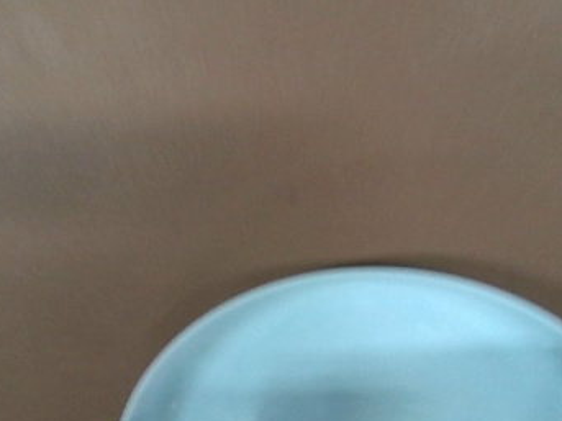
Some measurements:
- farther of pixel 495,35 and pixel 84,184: Pixel 84,184.
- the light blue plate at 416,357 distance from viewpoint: 20 centimeters.
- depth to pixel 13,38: 20 centimeters.
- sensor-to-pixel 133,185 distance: 21 centimeters.
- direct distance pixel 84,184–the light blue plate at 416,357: 12 centimeters.
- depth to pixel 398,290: 19 centimeters.
